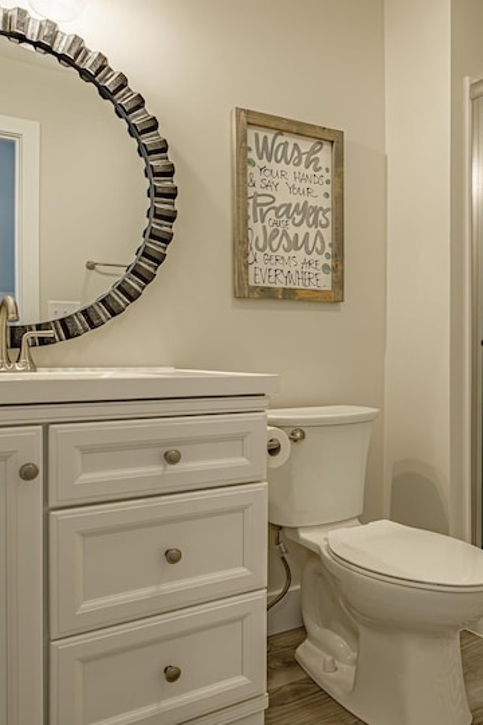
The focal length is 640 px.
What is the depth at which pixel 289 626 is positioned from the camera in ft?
6.97

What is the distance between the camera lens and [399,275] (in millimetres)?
2319

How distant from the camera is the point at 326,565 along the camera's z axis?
1.69 meters

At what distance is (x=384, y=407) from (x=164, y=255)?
3.36 feet

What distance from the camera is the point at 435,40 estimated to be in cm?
217

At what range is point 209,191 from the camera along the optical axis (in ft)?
6.50

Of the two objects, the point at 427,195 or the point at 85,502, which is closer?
the point at 85,502

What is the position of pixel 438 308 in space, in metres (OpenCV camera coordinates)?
(0.68, -0.19, 2.16)

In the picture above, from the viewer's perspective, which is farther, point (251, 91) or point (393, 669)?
point (251, 91)

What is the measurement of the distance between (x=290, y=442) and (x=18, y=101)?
44.9 inches

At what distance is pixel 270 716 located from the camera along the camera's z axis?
164 centimetres

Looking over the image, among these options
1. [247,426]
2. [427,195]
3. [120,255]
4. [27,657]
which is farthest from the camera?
[427,195]

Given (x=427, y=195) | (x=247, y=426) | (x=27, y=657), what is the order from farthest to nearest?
(x=427, y=195), (x=247, y=426), (x=27, y=657)

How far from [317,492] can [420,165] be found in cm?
120

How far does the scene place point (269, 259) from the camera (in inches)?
82.1

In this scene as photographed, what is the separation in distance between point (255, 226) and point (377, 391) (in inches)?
30.2

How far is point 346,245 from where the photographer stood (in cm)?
227

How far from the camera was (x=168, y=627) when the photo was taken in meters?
1.30

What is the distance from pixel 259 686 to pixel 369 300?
139cm

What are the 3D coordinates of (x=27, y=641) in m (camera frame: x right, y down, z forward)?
(-0.38, 0.50, 1.17)

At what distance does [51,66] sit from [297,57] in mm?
852

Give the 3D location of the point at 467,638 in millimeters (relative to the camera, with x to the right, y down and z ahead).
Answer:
(744, 904, 2045)
